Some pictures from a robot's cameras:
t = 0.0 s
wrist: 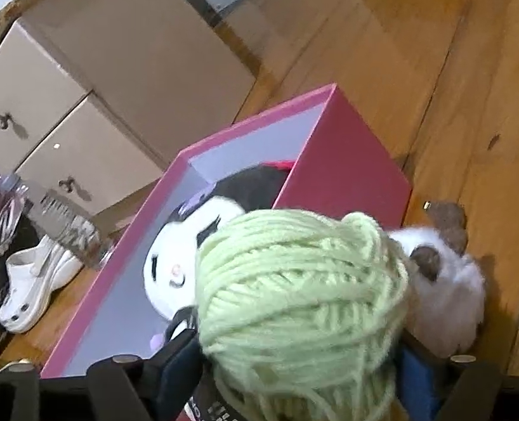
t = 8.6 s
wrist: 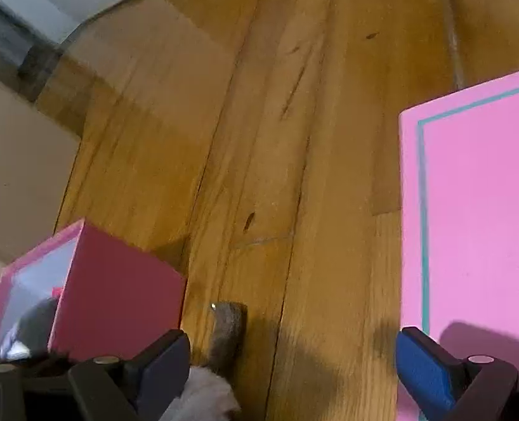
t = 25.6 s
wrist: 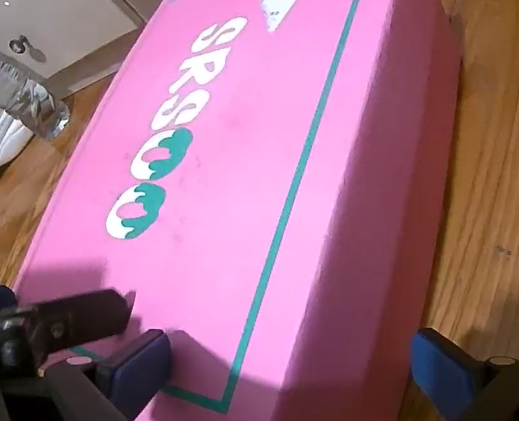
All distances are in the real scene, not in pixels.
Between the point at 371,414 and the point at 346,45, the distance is 156 mm.
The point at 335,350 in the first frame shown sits 101 mm from the camera.
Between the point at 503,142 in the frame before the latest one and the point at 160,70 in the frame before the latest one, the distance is 652 mm.
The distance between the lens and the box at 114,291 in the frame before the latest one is 349 mm.
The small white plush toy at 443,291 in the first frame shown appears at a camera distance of 214 mm.
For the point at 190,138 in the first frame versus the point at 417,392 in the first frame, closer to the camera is the point at 417,392 in the first frame.
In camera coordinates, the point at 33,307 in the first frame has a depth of 815 mm.
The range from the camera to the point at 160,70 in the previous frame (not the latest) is 757 mm.
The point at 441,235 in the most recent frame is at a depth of 251 mm.
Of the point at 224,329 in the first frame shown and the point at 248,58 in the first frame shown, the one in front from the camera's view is the point at 224,329 in the first frame shown.
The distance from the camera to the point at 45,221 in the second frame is 729 mm.
